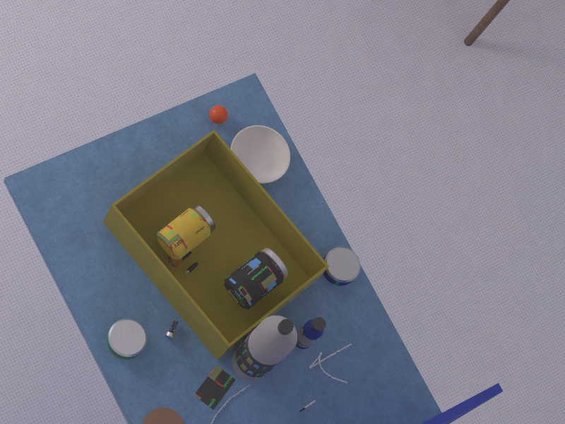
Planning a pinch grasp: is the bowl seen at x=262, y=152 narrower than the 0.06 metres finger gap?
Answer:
no
